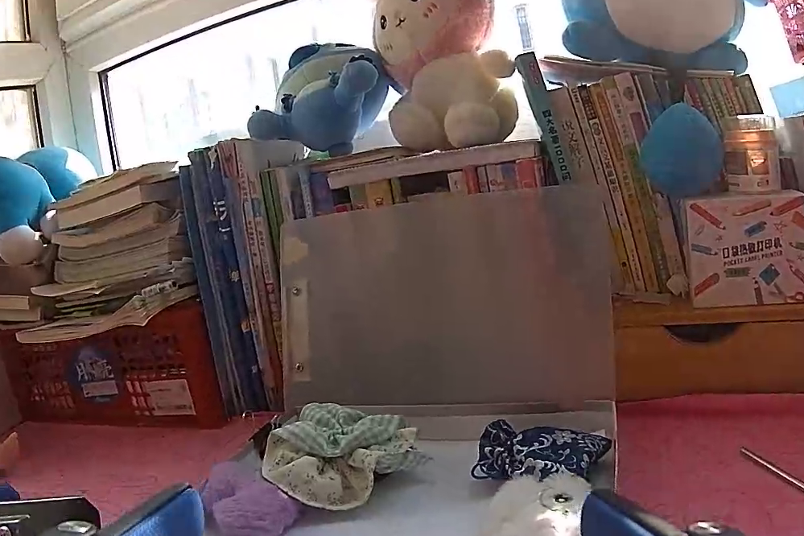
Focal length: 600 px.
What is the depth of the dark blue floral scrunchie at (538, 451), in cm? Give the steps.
Real size ≈ 9.4 cm
Opposite edges: (477, 449), (605, 455)
Size in pixels = √((605 - 477)² + (455 - 449)²) = 128 px
Distance from the camera = focal length × real size / size in pixels = 600 × 9.4 / 128 = 44.1 cm
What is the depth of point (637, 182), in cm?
51.9
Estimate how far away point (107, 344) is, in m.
0.656
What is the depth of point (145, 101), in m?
0.836
